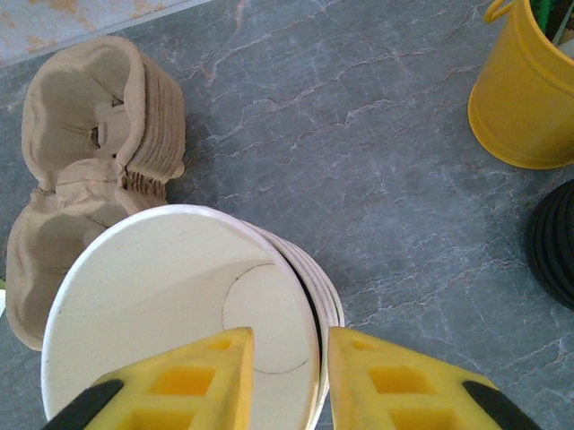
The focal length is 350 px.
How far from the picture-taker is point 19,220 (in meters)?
0.239

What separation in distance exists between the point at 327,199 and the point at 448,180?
0.300 feet

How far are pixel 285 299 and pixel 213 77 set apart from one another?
23.4cm

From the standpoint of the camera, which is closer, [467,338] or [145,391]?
[145,391]

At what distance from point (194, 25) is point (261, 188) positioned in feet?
0.612

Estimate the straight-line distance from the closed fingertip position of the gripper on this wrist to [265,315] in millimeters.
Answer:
101

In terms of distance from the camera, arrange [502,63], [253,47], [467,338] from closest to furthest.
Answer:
[502,63] → [467,338] → [253,47]

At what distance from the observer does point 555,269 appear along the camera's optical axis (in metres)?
0.192

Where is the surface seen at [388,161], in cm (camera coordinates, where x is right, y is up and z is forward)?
(7.7, 3.9, 27.4)

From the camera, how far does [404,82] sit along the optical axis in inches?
11.09

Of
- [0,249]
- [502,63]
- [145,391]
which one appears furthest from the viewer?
[0,249]

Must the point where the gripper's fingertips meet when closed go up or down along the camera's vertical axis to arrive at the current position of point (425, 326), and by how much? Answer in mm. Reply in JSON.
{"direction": "down", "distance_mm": 46}

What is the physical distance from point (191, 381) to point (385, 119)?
0.833ft

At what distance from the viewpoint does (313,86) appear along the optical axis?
301mm

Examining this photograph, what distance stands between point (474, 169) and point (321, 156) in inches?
4.55

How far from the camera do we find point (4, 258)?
353 mm

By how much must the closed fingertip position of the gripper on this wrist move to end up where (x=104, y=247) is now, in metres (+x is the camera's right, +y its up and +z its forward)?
(-0.062, 0.023, 0.023)

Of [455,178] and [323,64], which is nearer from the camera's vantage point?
[455,178]

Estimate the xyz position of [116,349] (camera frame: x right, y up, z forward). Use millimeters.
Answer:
(-66, -52, 131)

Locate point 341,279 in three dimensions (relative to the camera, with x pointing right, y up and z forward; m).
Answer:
(0.039, -0.052, 0.267)

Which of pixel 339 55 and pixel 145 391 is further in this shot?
pixel 339 55

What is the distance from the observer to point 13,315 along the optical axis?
0.748ft

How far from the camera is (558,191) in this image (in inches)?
8.06

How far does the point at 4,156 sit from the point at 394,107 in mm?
408

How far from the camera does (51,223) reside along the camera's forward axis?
243mm

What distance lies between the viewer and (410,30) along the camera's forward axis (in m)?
0.288

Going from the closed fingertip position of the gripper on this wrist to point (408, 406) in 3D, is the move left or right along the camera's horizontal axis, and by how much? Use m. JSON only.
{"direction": "right", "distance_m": 0.019}
